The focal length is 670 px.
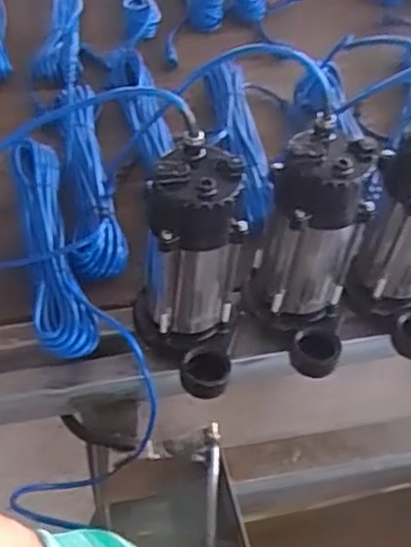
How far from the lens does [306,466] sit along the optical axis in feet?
2.30

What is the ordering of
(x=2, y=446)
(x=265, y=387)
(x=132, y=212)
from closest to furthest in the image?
1. (x=132, y=212)
2. (x=2, y=446)
3. (x=265, y=387)

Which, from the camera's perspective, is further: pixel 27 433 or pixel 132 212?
pixel 27 433

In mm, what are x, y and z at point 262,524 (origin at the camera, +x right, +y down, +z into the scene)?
(70, 305, 794)

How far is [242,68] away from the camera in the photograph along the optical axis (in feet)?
3.68

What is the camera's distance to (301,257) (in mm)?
743

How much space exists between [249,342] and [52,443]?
896mm

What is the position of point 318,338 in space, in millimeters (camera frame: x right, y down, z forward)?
(127, 75, 766)

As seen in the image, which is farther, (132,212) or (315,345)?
(132,212)

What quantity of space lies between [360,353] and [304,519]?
212 millimetres

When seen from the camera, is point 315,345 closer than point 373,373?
Yes

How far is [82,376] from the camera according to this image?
2.427 ft

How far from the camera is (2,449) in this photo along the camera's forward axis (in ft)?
4.90

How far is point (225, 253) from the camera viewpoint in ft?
2.46

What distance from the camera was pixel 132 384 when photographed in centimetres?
75.5

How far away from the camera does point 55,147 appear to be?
3.209 ft

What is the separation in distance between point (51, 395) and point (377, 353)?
15.65 inches

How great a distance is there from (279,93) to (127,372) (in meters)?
0.58

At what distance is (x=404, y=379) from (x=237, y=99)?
3.001 feet

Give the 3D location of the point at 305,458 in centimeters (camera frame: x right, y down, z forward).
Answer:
(10.6, 19.6, 70.2)

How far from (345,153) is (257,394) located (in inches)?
41.41

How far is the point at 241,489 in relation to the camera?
0.69 metres

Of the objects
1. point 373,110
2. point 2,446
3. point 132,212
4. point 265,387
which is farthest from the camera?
point 265,387
